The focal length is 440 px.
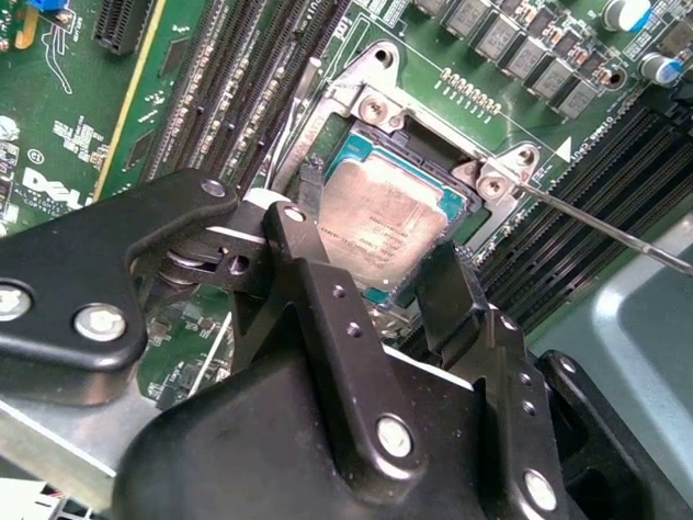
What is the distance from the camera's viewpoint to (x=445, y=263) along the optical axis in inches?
5.69

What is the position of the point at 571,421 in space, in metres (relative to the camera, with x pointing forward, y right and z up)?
(0.100, 0.052, -0.038)

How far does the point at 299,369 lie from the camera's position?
0.236 ft

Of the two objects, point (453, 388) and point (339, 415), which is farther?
point (453, 388)

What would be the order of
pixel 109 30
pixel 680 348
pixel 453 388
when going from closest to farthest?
pixel 453 388, pixel 109 30, pixel 680 348

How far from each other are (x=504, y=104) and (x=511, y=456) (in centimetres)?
10.3

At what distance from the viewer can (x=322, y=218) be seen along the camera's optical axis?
0.472 feet

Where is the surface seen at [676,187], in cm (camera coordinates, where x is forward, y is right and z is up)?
(14.4, 11.0, 2.4)

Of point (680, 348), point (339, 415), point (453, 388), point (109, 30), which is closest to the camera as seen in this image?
point (339, 415)

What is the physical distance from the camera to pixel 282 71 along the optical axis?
0.416 ft

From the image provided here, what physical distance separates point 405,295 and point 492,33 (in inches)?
3.67

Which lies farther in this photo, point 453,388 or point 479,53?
point 479,53

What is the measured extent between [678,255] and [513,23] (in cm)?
10.3

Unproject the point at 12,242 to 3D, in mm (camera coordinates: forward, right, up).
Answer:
(63, -49, 2)

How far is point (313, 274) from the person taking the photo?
8.5 centimetres

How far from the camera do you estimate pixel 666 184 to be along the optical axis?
14.3 centimetres

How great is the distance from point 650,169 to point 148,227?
0.151m

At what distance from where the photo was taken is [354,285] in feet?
0.293

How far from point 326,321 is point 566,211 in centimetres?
8.3

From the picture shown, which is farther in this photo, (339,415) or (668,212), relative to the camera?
(668,212)

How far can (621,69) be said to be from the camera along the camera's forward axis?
0.414 feet

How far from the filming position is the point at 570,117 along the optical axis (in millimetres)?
128

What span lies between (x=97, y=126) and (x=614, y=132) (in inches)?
6.56
